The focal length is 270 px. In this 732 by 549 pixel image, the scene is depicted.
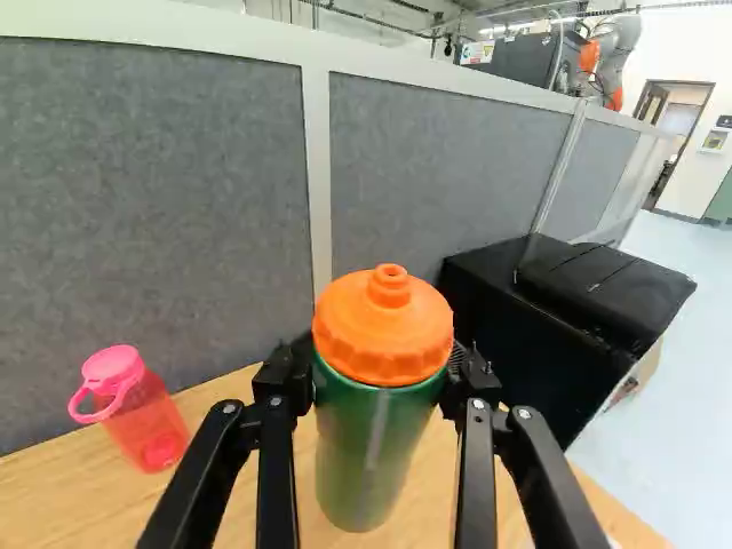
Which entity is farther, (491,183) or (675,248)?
(675,248)

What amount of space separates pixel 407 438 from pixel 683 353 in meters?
2.319

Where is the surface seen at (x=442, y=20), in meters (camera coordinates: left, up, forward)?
(-1.199, 4.772, 4.805)

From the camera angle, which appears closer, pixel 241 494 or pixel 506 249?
pixel 241 494

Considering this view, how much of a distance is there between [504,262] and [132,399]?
0.770 metres

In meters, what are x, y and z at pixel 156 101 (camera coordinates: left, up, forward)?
(0.245, 0.206, 0.299)

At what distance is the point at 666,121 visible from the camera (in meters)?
4.208

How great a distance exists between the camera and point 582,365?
0.496 m

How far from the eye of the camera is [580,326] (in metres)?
0.503

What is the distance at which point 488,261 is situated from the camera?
0.730 meters

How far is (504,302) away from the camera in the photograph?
0.606 metres

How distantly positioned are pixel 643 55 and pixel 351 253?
6057 millimetres

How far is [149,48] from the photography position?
0.906 feet

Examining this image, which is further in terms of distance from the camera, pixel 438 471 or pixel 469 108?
pixel 469 108

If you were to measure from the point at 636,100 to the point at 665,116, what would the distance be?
0.716 m

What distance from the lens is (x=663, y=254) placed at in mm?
3016

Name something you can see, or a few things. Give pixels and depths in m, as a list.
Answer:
- green bottle (368, 456): 0.146 m

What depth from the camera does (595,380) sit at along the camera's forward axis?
19.06 inches
